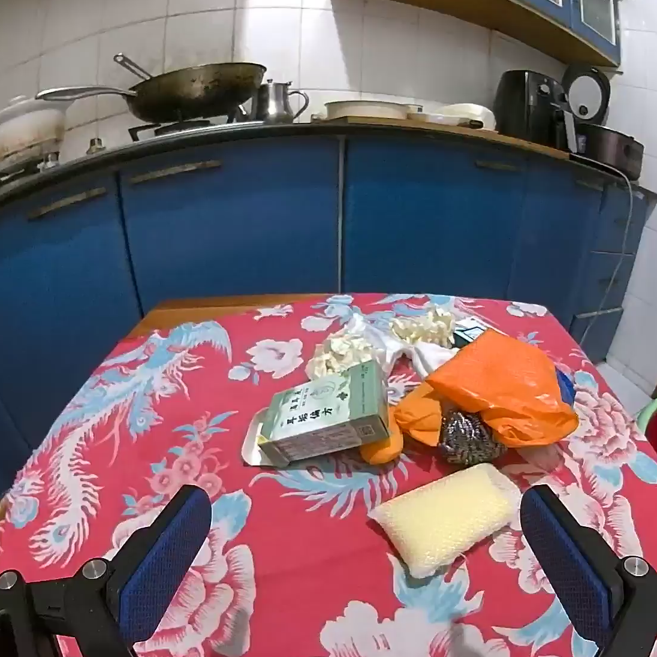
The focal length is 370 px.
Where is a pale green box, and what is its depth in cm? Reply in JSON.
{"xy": [332, 413], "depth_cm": 23.3}
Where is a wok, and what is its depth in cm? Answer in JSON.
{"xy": [215, 88], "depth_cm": 50.3}
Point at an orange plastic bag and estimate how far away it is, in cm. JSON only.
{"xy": [502, 377], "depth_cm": 24.8}
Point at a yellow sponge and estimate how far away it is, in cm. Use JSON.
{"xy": [442, 518], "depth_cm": 20.0}
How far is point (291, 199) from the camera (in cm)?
57.3
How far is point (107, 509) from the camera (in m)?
0.21
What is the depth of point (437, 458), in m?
0.26
